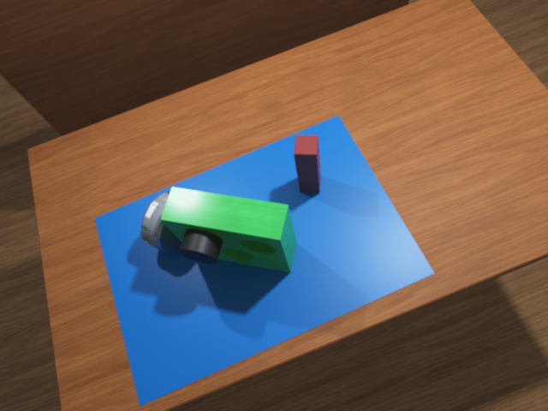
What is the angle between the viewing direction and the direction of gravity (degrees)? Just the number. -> 26
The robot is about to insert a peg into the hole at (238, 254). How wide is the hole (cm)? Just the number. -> 4.8
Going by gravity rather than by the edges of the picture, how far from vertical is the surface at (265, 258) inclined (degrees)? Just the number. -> 1
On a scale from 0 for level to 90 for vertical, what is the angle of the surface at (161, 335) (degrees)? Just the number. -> 0
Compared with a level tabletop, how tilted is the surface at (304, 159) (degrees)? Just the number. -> 90
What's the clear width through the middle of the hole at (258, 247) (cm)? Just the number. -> 4.8
